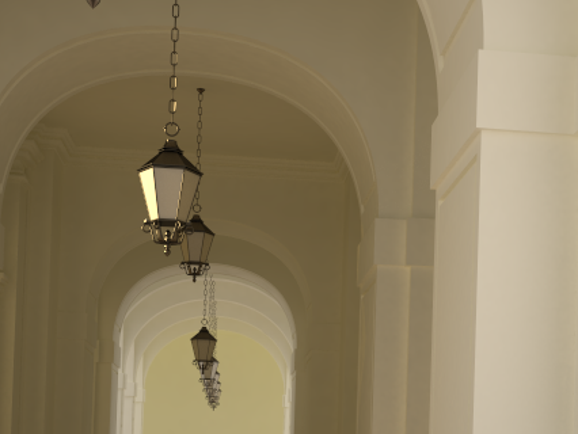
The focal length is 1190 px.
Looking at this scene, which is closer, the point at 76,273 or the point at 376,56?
the point at 376,56

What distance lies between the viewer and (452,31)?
745cm

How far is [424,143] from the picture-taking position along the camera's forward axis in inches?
436

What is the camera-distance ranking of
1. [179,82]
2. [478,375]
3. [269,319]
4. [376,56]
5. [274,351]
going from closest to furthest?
1. [478,375]
2. [376,56]
3. [179,82]
4. [269,319]
5. [274,351]

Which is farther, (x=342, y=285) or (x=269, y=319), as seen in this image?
(x=269, y=319)

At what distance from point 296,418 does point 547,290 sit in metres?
17.5

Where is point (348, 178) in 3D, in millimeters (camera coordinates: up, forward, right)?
(592, 19249, 944)

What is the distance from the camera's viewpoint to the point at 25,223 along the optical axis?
18139 mm

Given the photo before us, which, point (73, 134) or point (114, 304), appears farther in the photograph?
point (114, 304)

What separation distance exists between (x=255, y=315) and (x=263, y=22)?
2591 cm

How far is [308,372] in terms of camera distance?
19.8 meters

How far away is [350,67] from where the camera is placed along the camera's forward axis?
11.3m

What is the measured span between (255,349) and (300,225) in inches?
1049

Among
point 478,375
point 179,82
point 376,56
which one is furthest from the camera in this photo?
point 179,82

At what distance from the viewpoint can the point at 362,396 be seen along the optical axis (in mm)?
11511

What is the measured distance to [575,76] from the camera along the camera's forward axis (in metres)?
6.55

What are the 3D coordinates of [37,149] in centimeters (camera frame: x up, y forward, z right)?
(91, 1799, -361)

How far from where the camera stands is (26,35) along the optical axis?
36.6ft

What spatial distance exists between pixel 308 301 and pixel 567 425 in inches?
543

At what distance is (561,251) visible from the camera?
642 cm

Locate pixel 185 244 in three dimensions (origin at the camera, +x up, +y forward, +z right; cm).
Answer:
(-38, 1577, -134)

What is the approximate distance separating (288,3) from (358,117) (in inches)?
47.4

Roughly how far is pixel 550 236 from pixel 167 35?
592cm
